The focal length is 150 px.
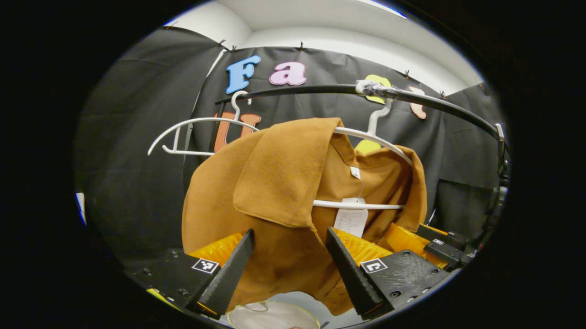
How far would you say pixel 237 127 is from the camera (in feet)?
2.42

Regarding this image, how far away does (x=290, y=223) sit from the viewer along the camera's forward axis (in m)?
0.10

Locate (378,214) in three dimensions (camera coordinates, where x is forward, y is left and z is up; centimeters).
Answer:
(16.9, -12.1, -7.4)

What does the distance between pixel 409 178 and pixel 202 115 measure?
101.5 cm

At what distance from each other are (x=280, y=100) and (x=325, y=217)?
72.4 cm

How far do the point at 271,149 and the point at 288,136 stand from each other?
0.02m

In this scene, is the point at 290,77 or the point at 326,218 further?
the point at 290,77

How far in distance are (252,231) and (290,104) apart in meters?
0.72

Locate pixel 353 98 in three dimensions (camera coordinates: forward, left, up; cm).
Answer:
(63.4, -32.1, 41.0)

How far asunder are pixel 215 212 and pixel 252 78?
0.91 metres

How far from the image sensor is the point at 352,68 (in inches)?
24.33

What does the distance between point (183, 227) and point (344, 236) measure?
0.16 meters

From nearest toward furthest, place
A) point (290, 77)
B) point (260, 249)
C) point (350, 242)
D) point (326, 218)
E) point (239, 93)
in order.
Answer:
point (350, 242) < point (260, 249) < point (326, 218) < point (239, 93) < point (290, 77)

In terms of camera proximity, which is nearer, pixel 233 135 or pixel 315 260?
pixel 315 260

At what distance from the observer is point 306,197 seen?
107 mm

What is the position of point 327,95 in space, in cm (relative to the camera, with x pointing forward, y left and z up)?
(65.7, -18.4, 42.3)

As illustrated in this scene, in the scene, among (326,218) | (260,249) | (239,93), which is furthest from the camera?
(239,93)

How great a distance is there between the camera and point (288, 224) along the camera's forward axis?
3.97 inches

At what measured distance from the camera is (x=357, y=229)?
15.6 cm

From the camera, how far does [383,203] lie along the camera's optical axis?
16.8 cm

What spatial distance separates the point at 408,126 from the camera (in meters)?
0.58

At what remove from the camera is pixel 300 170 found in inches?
4.37

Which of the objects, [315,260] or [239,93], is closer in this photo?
[315,260]
